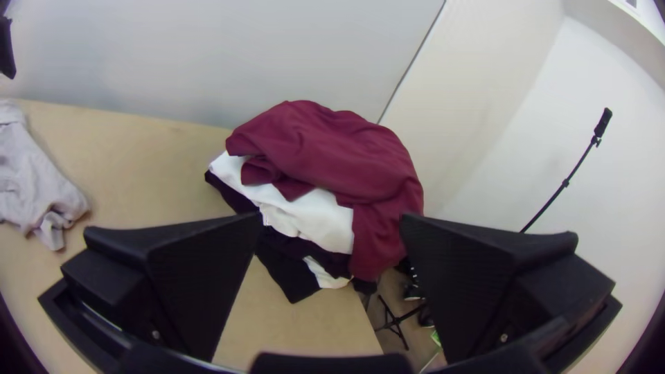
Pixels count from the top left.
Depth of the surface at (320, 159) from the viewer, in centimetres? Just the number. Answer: 27
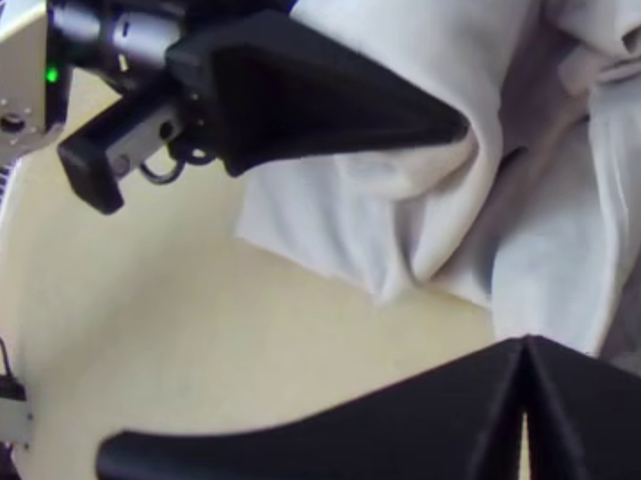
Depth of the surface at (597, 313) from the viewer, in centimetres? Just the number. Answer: 19
